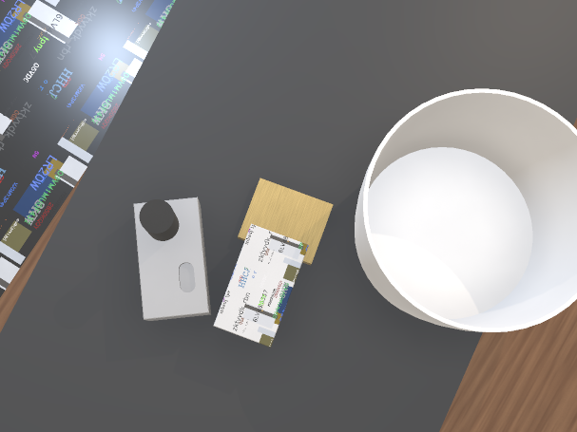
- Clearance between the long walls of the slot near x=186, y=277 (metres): 0.011 m
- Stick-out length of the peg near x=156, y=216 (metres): 0.035 m
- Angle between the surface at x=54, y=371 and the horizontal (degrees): 0°
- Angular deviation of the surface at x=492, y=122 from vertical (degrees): 5°
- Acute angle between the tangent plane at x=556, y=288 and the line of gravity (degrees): 5°
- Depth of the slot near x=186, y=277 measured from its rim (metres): 0.004 m
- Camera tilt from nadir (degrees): 11°
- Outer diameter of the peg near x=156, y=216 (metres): 0.023 m
